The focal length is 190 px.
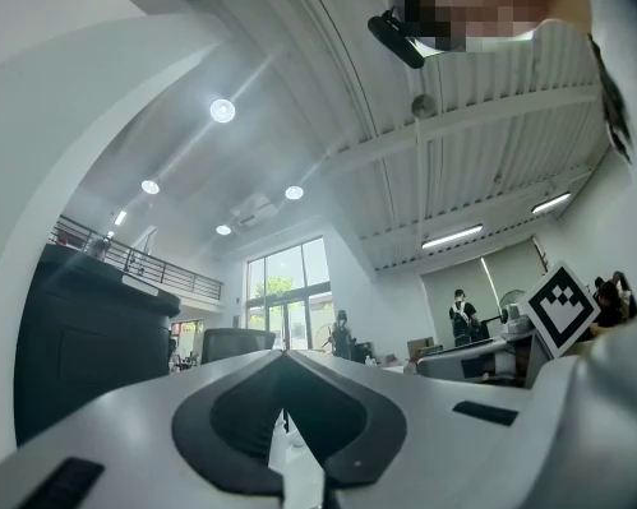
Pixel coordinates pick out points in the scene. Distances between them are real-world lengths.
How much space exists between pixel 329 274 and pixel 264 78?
193.62 inches

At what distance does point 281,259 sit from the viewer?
6603 millimetres

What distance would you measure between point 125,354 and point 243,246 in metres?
6.669

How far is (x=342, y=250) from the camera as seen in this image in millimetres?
5698

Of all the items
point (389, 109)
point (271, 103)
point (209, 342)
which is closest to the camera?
point (209, 342)

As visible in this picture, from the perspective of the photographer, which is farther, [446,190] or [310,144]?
[446,190]

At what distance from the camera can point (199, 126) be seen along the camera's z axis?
3214 millimetres

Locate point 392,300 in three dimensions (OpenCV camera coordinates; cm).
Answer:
(190.3, 116.2, 478.3)

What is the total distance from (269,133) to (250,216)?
453.5 centimetres

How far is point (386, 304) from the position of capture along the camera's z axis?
15.719ft

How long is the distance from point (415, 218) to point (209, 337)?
3.361 meters

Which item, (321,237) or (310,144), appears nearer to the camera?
(310,144)

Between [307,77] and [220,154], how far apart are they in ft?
11.331

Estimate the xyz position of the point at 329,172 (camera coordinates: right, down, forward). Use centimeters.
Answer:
(12.9, -82.8, 187.8)

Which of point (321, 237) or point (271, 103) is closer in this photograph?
point (271, 103)

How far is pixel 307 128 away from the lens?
61.27 inches

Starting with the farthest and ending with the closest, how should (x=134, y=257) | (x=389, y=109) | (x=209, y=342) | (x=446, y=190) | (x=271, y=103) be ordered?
(x=134, y=257) → (x=446, y=190) → (x=389, y=109) → (x=271, y=103) → (x=209, y=342)

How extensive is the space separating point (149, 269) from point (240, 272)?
304.1 cm

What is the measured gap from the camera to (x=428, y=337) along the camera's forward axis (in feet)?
13.717

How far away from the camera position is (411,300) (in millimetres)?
4636

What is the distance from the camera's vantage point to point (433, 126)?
1.558m

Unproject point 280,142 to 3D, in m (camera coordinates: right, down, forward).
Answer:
(-0.326, -1.031, 1.585)

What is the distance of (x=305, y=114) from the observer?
4.718 feet
